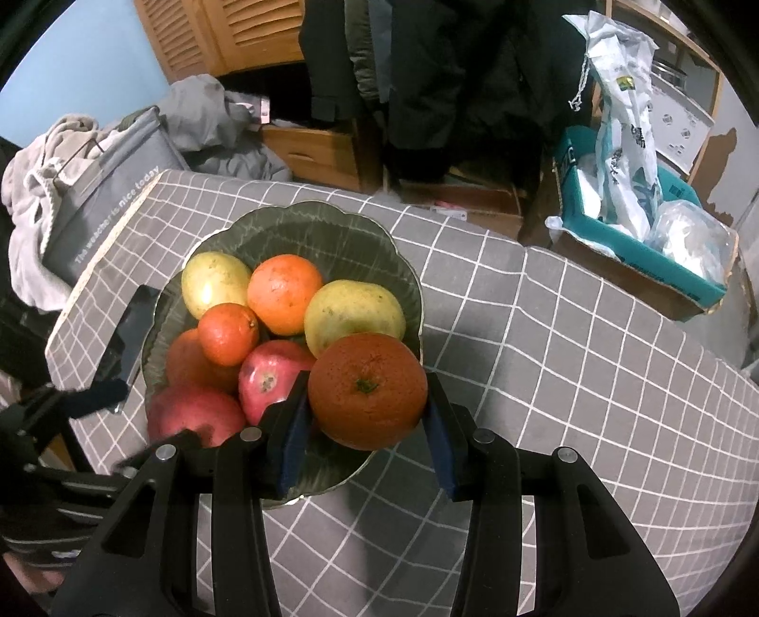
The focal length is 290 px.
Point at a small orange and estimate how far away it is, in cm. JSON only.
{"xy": [283, 285], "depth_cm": 20.1}
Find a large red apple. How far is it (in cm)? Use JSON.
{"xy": [209, 412], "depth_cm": 14.5}
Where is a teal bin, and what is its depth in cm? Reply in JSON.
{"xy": [578, 140], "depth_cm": 34.8}
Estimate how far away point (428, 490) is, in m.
0.158
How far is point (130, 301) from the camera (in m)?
0.290
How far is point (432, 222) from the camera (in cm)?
26.0
